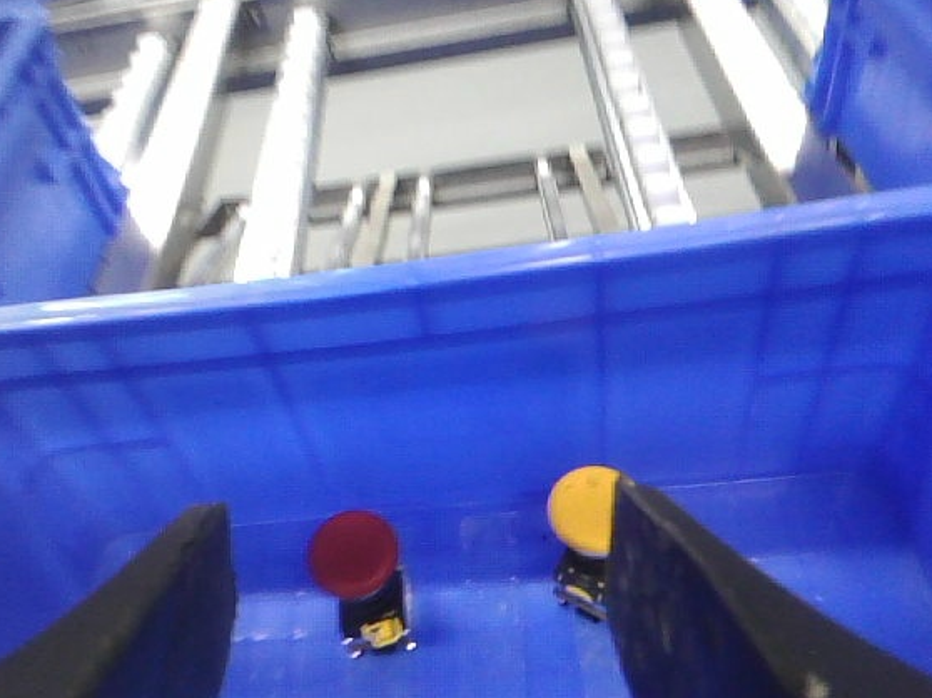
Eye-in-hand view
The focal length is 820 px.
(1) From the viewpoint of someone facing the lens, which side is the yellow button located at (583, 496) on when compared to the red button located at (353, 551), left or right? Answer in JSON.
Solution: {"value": "left"}
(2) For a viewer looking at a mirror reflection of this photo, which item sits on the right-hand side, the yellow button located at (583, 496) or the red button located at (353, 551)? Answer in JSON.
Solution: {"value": "the red button"}
